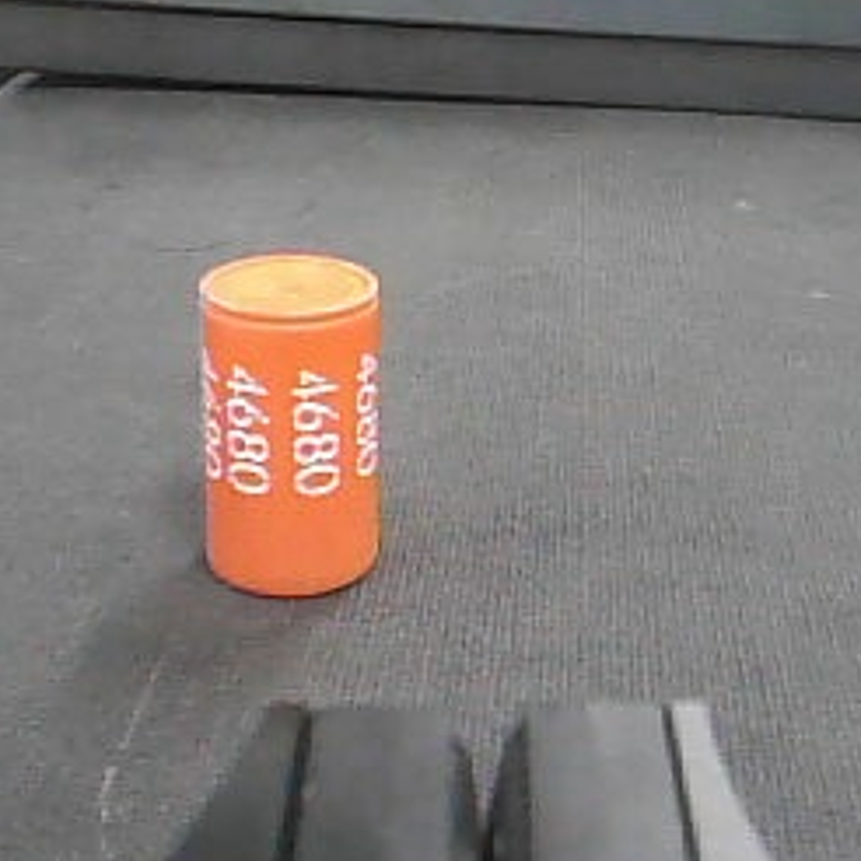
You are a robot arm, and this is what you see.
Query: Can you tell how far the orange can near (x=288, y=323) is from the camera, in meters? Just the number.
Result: 0.422
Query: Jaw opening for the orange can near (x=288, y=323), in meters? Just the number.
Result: 0.043
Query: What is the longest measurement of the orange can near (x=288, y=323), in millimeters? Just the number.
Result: 87
